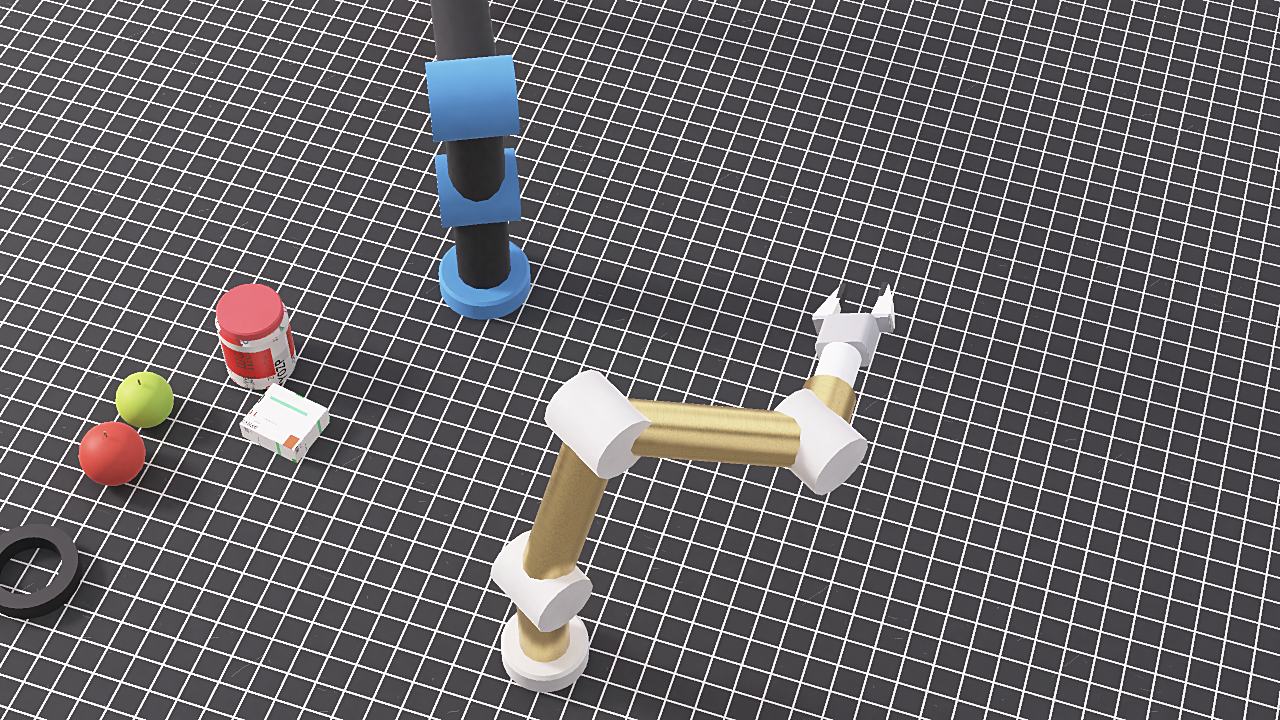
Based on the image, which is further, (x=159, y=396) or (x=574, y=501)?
(x=159, y=396)

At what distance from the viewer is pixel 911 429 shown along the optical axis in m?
2.408

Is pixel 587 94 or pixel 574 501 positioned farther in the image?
pixel 587 94

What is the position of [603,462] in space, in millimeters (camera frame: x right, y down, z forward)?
(-36, 100, 1912)

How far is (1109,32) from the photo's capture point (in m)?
2.836

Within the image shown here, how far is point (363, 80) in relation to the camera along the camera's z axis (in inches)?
108.58

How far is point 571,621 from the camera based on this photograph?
2.201 m

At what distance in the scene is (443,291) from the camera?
98.44 inches

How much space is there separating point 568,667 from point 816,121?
928 millimetres

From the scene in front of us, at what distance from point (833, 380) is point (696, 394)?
0.434m

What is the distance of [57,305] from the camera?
250.8 centimetres

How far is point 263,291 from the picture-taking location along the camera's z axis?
2381 mm

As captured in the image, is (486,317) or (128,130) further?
(128,130)

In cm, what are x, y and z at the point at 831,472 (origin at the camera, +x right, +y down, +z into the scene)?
(19.2, 11.3, 197.3)

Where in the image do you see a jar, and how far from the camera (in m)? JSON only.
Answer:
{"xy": [255, 336], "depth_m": 2.348}

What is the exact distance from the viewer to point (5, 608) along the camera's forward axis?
2.219 metres

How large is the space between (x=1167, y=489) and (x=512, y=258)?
0.862 m

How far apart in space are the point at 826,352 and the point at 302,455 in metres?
0.686
